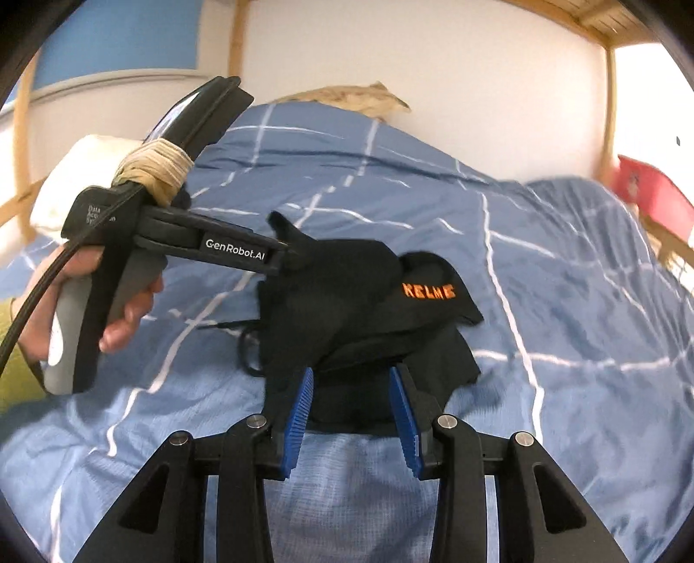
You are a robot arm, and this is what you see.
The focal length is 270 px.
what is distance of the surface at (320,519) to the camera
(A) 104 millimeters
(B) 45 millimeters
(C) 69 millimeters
(A)
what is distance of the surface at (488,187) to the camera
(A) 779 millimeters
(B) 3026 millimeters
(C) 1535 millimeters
(A)
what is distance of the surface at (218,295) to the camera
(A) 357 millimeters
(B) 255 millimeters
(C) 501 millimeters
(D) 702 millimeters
(B)
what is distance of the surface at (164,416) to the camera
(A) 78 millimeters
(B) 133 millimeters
(B)
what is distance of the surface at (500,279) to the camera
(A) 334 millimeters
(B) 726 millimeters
(A)
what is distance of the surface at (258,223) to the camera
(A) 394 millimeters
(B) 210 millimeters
(A)
